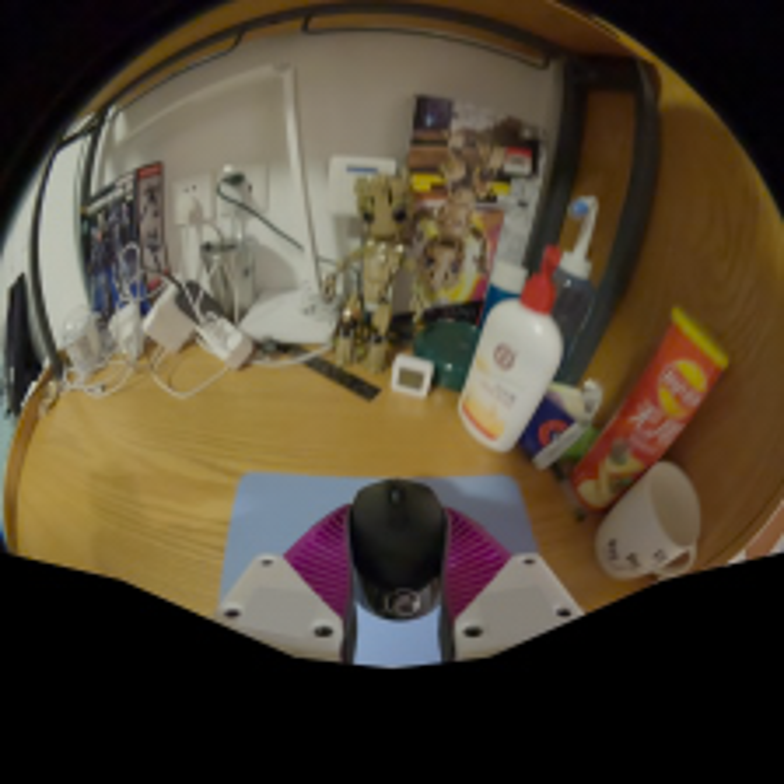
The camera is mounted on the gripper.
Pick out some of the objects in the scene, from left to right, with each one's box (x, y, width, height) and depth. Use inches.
white power adapter: [144, 284, 52, 70]; 13.2 in
white power adapter: [196, 318, 60, 53]; 13.7 in
blue mouse pad: [220, 472, 316, 196]; 9.1 in
golden robot figurine: [322, 175, 88, 199]; 14.6 in
small white digital clock: [392, 354, 42, 45]; 13.7 in
dark green round container: [413, 322, 67, 70]; 15.3 in
white lotion bottle: [458, 248, 106, 204]; 9.1 in

